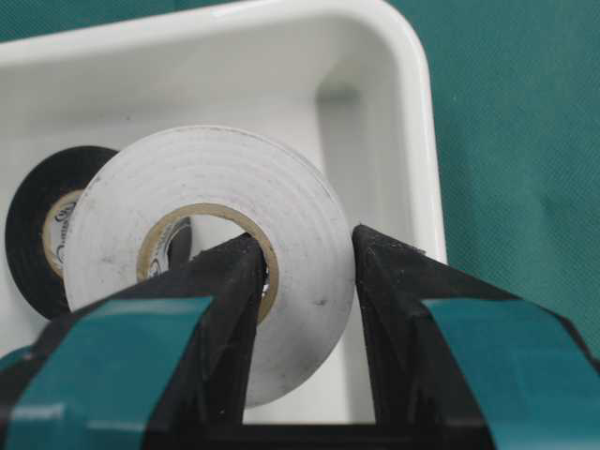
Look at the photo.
Measured point to point, the case near (412, 123) and the white roll near (305, 234) are 7.5 centimeters apart.
From the camera's viewpoint, the farther of the black roll near (42, 230) and the case near (412, 123) is the black roll.
The distance from the camera to the surface at (431, 59) is 22.2 centimeters.
Looking at the surface at (429, 187) and the surface at (347, 248), what sits nearer the lens is the surface at (347, 248).
